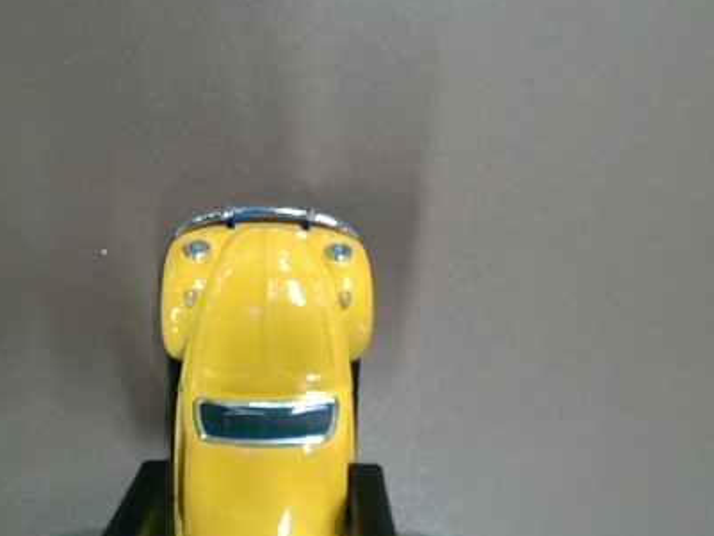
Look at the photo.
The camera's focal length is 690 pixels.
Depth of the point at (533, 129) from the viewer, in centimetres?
16.7
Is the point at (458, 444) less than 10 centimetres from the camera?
No
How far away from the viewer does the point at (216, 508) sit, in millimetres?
142
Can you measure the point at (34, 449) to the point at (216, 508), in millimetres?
53
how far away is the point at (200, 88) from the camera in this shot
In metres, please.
0.152
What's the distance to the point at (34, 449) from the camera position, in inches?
6.4
